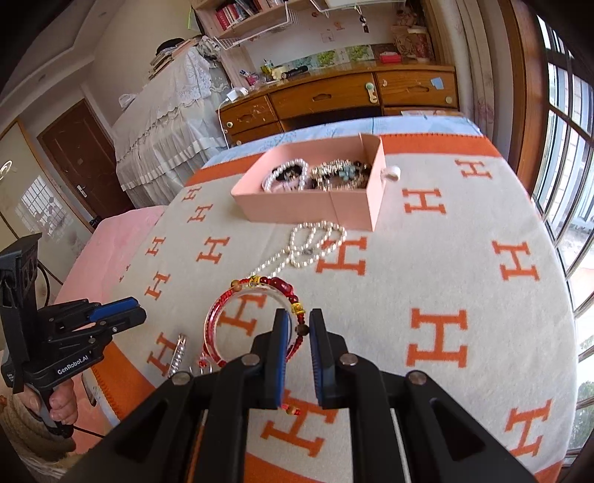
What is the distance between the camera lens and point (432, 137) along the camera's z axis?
0.289 metres

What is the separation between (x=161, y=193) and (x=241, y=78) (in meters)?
1.079

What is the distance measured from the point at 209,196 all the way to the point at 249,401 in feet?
1.328

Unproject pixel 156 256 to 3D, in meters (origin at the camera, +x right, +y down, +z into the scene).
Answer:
(-0.246, 0.000, 0.341)

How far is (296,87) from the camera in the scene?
803mm

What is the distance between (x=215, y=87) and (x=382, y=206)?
1382 mm

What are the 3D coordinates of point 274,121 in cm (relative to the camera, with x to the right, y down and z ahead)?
(-11.6, -66.7, 98.0)

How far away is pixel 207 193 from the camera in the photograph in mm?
416

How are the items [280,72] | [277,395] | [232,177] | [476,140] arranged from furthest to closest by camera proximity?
[280,72], [232,177], [476,140], [277,395]

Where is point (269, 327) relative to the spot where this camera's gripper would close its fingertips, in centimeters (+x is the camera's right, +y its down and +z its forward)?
(-2.5, 2.5, 5.9)

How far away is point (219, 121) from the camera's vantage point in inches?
41.47

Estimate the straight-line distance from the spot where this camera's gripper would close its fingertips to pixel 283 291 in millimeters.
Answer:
19

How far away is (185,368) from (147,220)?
885 millimetres

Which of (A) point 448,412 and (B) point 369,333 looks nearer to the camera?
(A) point 448,412

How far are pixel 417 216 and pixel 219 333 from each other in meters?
0.228

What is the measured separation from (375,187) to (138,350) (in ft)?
1.117

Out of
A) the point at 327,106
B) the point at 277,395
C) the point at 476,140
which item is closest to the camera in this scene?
the point at 277,395

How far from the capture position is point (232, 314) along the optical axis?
0.210 metres

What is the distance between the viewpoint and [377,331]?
154 mm

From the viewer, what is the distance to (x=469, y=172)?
21.6 centimetres

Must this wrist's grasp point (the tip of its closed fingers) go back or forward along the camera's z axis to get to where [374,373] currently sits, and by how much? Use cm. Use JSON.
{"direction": "back", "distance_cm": 6.0}

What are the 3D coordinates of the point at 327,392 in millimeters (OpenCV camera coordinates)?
(10, 47, 67)

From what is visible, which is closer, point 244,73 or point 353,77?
point 353,77

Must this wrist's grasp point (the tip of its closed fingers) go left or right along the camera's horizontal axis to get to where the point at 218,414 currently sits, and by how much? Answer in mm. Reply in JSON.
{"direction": "left", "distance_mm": 24}

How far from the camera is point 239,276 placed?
0.785 feet

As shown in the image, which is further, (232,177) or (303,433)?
(232,177)

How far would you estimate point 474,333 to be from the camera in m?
0.122
